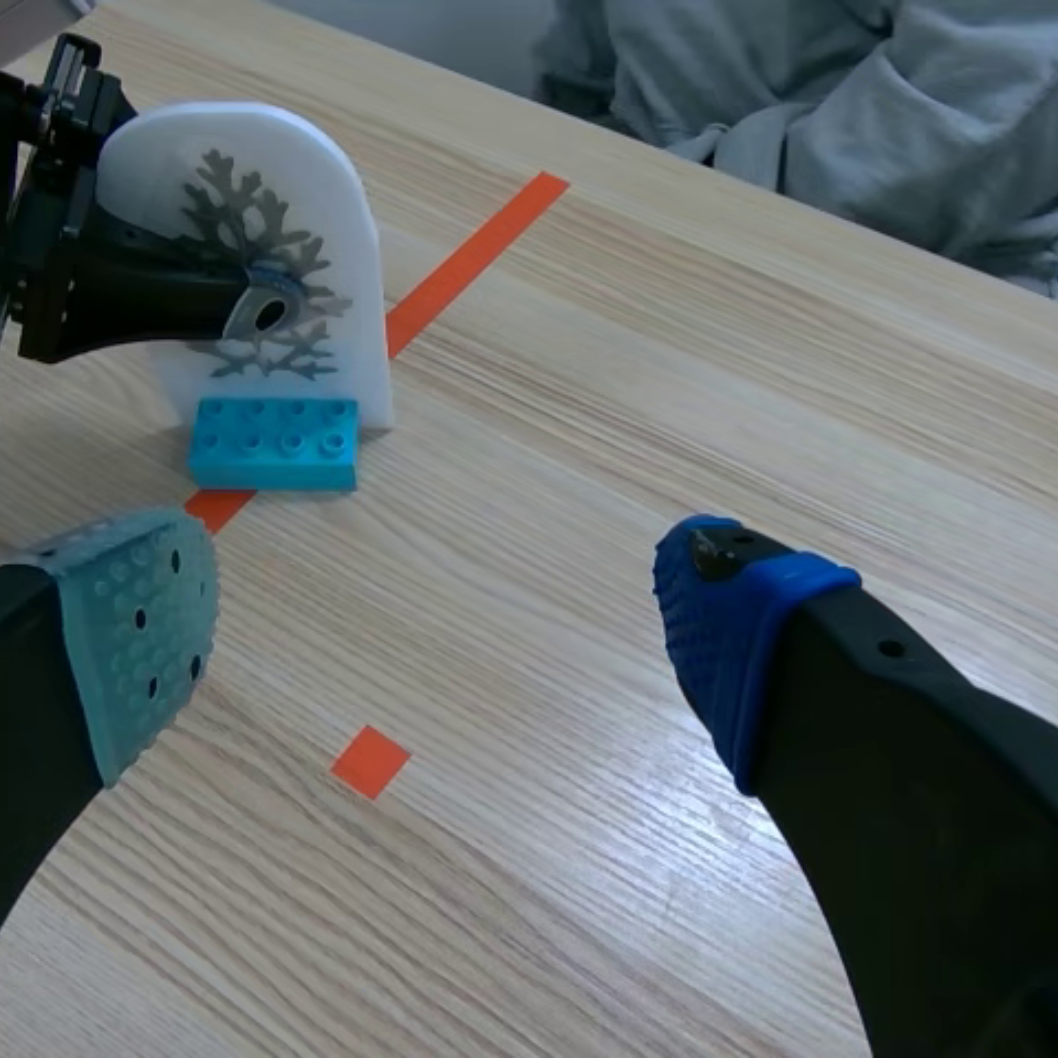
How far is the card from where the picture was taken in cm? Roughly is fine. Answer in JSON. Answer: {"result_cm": 26}
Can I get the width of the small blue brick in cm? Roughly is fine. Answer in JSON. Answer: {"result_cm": 4}
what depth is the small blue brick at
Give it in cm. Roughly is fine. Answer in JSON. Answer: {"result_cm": 34}
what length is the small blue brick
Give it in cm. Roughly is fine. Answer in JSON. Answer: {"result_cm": 7}
